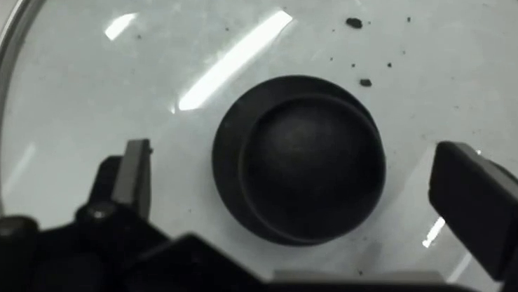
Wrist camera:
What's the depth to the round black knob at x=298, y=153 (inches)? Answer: around 6.4 inches
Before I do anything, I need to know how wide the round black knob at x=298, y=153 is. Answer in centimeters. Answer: around 5.6 centimeters
